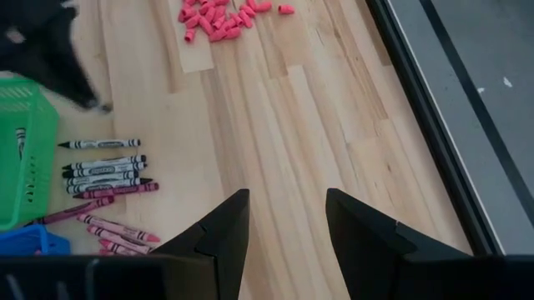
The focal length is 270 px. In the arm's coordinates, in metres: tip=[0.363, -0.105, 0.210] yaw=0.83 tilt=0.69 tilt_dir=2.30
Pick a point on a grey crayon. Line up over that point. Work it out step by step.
Grey crayon: at (115, 176)
Where the gripper would land: (258, 228)
Offset right in the image ≈ -0.165 m
Offset up in the image ≈ 0.055 m
Image right, in the arm's axes = (cos(yaw), sin(yaw)) = (cos(0.83), sin(0.83)) = (0.675, 0.738)
Image up, in the arm's axes = (-sin(yaw), cos(yaw)) = (-0.738, 0.675)
Move = offset right × image right + offset up × image up = -0.165 × (0.675, 0.738) + 0.055 × (-0.738, 0.675) = (-0.152, -0.085) m
New position = tip + move = (0.363, -0.105) + (-0.152, -0.085) = (0.211, -0.190) m
Length of the move = √((-0.152)² + (-0.085)²) = 0.174 m
Lined up before the move (within 0.02 m)? 0.174 ≥ 0.02, so no
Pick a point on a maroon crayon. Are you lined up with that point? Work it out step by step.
Maroon crayon: at (151, 187)
Where the gripper would land: (258, 228)
Offset right in the image ≈ -0.123 m
Offset up in the image ≈ 0.044 m
Image right, in the arm's axes = (cos(yaw), sin(yaw)) = (cos(0.83), sin(0.83)) = (0.675, 0.738)
Image up, in the arm's axes = (-sin(yaw), cos(yaw)) = (-0.738, 0.675)
Move = offset right × image right + offset up × image up = -0.123 × (0.675, 0.738) + 0.044 × (-0.738, 0.675) = (-0.115, -0.061) m
New position = tip + move = (0.363, -0.105) + (-0.115, -0.061) = (0.248, -0.166) m
Length of the move = √((-0.115)² + (-0.061)²) = 0.130 m
Lined up (within 0.02 m)? 0.130 ≥ 0.02, so no
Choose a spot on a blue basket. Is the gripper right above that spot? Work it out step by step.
Blue basket: at (25, 241)
Where the gripper would land: (258, 228)
Offset right in the image ≈ -0.221 m
Offset up in the image ≈ -0.015 m
Image right, in the arm's axes = (cos(yaw), sin(yaw)) = (cos(0.83), sin(0.83)) = (0.675, 0.738)
Image up, in the arm's axes = (-sin(yaw), cos(yaw)) = (-0.738, 0.675)
Move = offset right × image right + offset up × image up = -0.221 × (0.675, 0.738) + (-0.015) × (-0.738, 0.675) = (-0.138, -0.173) m
New position = tip + move = (0.363, -0.105) + (-0.138, -0.173) = (0.225, -0.278) m
Length of the move = √((-0.138)² + (-0.173)²) = 0.221 m
Lined up (within 0.02 m)? 0.221 ≥ 0.02, so no
